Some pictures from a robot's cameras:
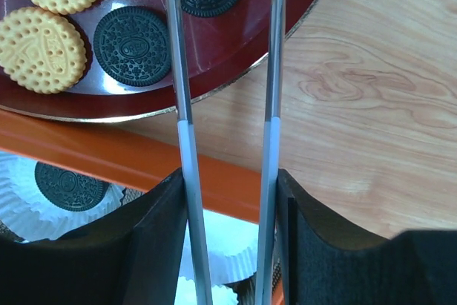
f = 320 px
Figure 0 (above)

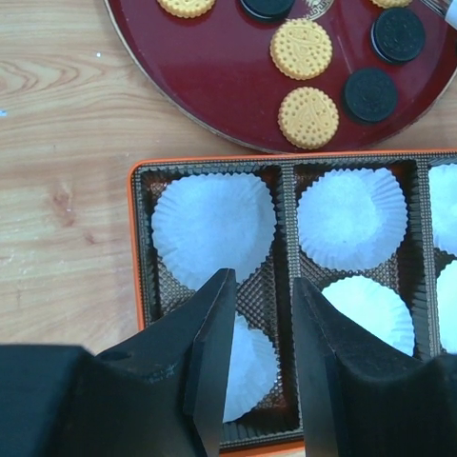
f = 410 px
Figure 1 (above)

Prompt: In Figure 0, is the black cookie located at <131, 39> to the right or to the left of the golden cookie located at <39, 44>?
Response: Right.

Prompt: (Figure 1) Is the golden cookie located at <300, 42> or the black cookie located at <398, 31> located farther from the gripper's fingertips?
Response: The black cookie.

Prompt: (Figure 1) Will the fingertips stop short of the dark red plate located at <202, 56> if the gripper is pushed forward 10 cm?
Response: Yes.

